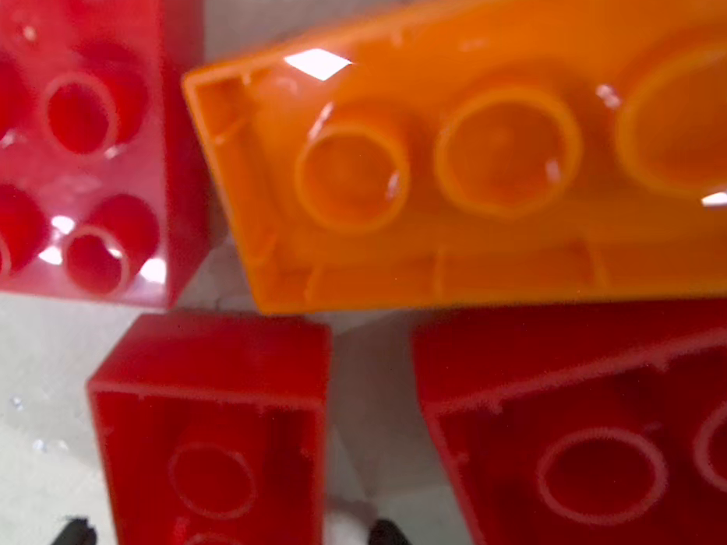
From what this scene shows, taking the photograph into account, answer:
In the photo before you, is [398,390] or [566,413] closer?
[566,413]

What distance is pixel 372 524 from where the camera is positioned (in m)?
0.10

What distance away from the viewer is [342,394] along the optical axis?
0.09m

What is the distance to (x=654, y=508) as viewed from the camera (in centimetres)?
7.4

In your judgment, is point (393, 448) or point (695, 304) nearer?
point (695, 304)

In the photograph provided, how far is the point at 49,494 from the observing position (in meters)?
0.10

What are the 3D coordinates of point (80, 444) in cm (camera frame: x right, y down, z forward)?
(-5.7, 3.3, 9.7)

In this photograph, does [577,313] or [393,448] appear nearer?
[577,313]

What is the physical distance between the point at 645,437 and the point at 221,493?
0.05 metres

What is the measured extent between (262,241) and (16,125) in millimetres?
33

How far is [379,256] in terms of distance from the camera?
0.223 ft

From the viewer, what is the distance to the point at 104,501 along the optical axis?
0.336 ft

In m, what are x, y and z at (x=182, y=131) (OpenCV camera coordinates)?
(-0.023, -0.017, 0.063)

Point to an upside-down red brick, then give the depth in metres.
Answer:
(217, 417), 0.071 metres

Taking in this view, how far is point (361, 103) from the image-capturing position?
0.06 metres

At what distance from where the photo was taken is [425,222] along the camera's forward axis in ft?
0.21
